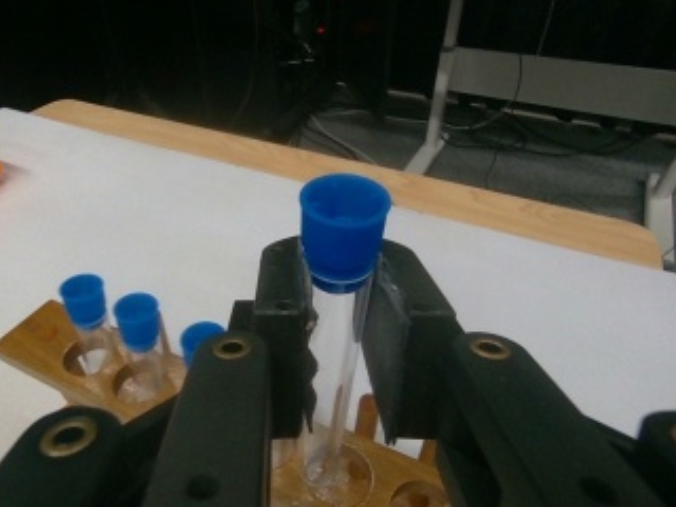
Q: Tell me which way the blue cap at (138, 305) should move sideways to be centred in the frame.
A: right
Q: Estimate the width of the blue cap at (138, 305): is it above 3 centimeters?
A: no
